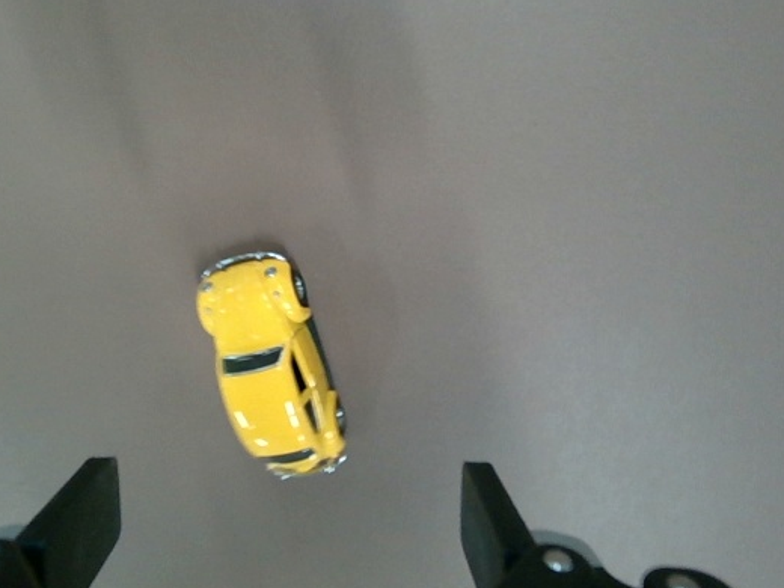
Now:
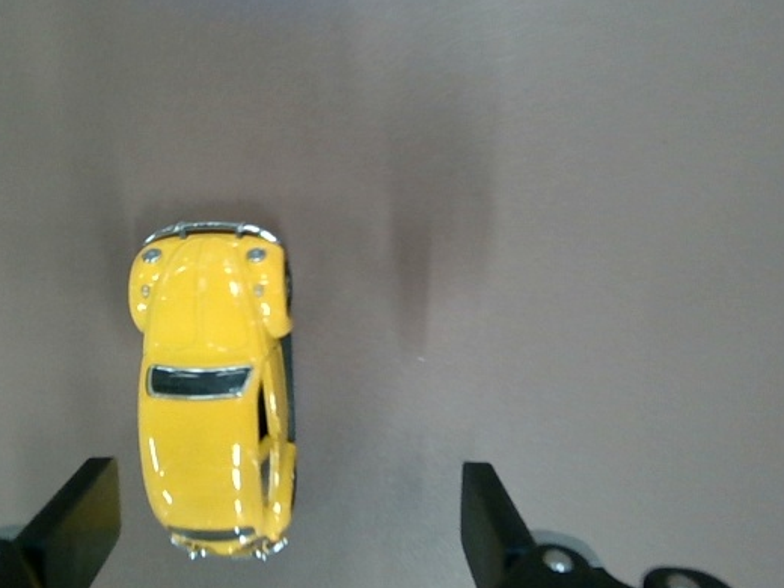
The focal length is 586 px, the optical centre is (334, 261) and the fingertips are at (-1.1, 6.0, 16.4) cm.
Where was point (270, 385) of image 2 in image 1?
[300, 354]
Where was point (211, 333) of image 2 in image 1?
[254, 329]
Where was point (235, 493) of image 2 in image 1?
[295, 430]
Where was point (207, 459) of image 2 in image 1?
[270, 411]
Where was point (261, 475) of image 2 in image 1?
[307, 414]
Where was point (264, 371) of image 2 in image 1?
[293, 346]
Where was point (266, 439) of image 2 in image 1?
[305, 390]
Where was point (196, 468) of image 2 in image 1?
[266, 418]
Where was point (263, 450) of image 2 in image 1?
[304, 397]
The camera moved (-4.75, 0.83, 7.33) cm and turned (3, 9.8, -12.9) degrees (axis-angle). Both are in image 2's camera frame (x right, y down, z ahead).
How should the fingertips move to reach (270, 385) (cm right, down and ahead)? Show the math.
Same point in image 1: (300, 354)
Lens distortion: small
With the camera's turn undone = (300, 354) rotated by (-3, -9.8, 12.9) degrees = (173, 367)
Parallax in x = 173 − 270 = -97 px
Pixels from centre = 173 − 334 = -161 px
Depth = (focal length × move right − pixels from centre × move ahead) ÷ parallax = (586 × (-4.75) − (-161) × 7.33) ÷ (-97) = (-2783.5 − (-1180.13)) ÷ (-97) = -1603.37 ÷ (-97) = 16.5 cm
Right of the camera = (x − centre x) × depth ÷ focal length = (270 − 334) × 16.5 ÷ 586 = -1.8 cm
Down from the camera = (y − centre y) × depth ÷ focal length = (385 − 261) × 16.5 ÷ 586 = 3.5 cm
Offset = (right, down, depth) − fingertips = (-1.8, 3.5, 16.5) − (-1.1, 6.0, 16.4) = (-0.7, -2.5, 0.1) cm
Would the fingertips close on that exact spot? no
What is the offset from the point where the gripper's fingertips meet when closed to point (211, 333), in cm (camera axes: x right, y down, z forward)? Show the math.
Same point in image 1: (254, 329)
Lens distortion: small
With the camera's turn undone = (254, 329) rotated by (-3, -9.8, 12.9) degrees = (131, 331)
Parallax in x = 131 − 211 = -80 px
Pixels from centre = 131 − 334 = -203 px
Depth = (focal length × move right − pixels from centre × move ahead) ÷ parallax = (586 × (-4.75) − (-203) × 7.33) ÷ (-80) = (-2783.5 − (-1487.99)) ÷ (-80) = -1295.51 ÷ (-80) = 16.2 cm
Right of the camera = (x − centre x) × depth ÷ focal length = (211 − 334) × 16.2 ÷ 586 = -3.4 cm
Down from the camera = (y − centre y) × depth ÷ focal length = (333 − 261) × 16.2 ÷ 586 = 2.0 cm
Offset = (right, down, depth) − fingertips = (-3.4, 2.0, 16.2) − (-1.1, 6.0, 16.4) = (-2.3, -4.0, -0.2) cm
Would the fingertips close on that exact spot? no
